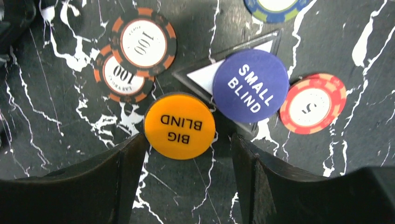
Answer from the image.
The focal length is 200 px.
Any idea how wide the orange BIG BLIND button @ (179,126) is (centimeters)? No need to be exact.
5 cm
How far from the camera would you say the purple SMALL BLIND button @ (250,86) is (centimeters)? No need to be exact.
12 cm
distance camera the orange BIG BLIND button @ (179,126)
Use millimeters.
138 mm
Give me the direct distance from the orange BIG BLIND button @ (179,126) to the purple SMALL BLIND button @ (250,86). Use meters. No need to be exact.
0.05 m
